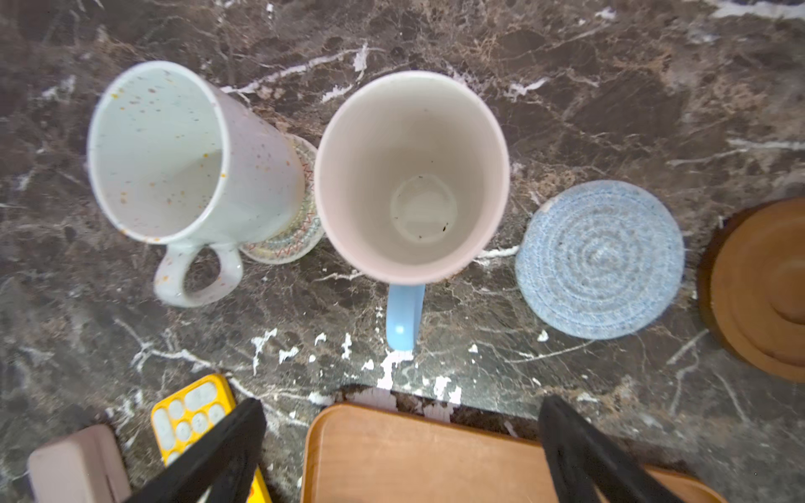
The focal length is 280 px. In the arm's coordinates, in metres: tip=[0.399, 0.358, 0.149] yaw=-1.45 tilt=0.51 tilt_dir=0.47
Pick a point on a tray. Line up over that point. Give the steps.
Tray: at (414, 457)
Spot straight below the gripper: (428, 319)
Gap right in the picture: about -0.013 m
Gap up in the picture: about -0.105 m
Picture right, in the arm's axes = (cos(yaw), sin(yaw)) = (cos(-1.45), sin(-1.45)) = (0.121, -0.993)
Picture up, in the arm's axes = (-sin(yaw), cos(yaw)) = (0.993, 0.121)
Move = gap right * picture right + gap up * picture up = -0.013 * (0.121, -0.993) + (-0.105) * (0.993, 0.121) = (-0.106, 0.000) m
Goal = tip + move = (0.399, 0.358) + (-0.106, 0.000) = (0.293, 0.358) m
Length of the move = sqrt((-0.106)^2 + 0.000^2) = 0.106 m
Lined up to begin with (within 0.02 m)? 0.106 >= 0.02, so no
